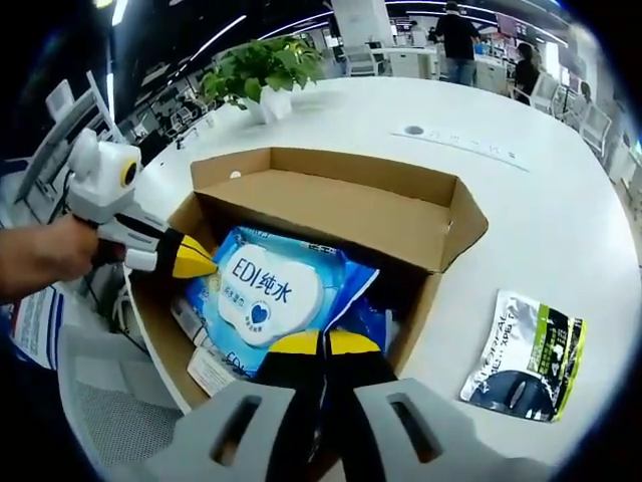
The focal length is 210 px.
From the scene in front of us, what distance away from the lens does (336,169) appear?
28.6 centimetres

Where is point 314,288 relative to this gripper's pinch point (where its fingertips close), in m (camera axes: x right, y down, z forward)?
(-0.016, -0.021, 0.010)

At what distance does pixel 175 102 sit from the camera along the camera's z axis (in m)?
4.184

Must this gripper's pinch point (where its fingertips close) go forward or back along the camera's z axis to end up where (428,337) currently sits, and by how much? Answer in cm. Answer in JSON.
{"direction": "forward", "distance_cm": 2.7}

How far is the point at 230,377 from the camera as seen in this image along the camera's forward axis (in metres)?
0.117

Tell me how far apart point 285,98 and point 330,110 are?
6.96 inches

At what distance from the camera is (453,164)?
27.8cm

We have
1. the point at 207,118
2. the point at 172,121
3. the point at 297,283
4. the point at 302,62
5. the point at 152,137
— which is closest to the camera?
the point at 297,283

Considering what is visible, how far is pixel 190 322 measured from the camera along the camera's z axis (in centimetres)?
19.1

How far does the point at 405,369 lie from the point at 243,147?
0.607 metres

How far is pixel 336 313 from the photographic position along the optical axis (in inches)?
4.63

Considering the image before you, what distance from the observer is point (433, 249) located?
0.422 ft

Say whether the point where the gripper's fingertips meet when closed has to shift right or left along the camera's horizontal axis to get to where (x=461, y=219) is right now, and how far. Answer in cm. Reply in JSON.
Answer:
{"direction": "right", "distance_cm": 9.3}

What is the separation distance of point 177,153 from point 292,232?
108.9 centimetres

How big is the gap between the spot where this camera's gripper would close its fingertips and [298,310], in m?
0.028

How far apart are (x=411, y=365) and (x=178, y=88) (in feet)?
24.353

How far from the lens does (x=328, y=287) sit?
13.7 centimetres

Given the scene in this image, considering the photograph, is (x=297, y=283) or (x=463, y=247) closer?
(x=463, y=247)

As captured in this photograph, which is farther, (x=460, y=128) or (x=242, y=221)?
(x=460, y=128)

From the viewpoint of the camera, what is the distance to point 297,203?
20.0 cm

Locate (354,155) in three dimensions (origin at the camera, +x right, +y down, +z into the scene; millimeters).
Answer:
(44, -109, 263)

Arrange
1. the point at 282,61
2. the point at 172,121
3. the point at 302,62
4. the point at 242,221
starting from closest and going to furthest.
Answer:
the point at 242,221, the point at 282,61, the point at 302,62, the point at 172,121

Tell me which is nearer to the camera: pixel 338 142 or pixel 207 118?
pixel 338 142

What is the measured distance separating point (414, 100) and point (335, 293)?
61.1 centimetres

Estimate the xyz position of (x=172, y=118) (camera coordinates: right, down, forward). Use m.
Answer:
(-4.397, -3.481, 4.318)

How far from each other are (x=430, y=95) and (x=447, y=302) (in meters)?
0.643

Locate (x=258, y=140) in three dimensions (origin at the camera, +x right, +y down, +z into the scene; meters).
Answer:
(-0.176, -0.271, 0.527)
